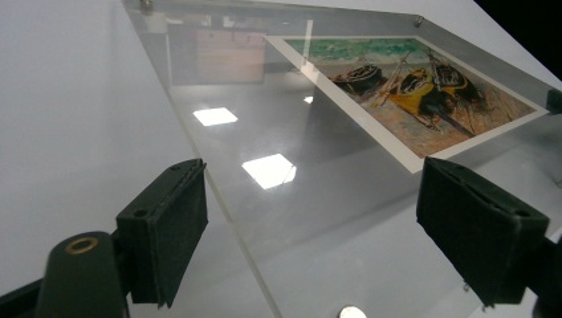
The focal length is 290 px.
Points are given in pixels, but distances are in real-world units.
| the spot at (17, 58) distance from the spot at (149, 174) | 9.3 cm |
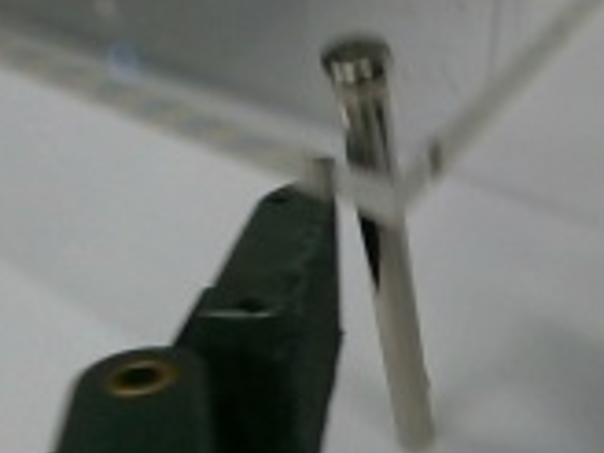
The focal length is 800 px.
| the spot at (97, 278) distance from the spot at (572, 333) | 9.7 cm |
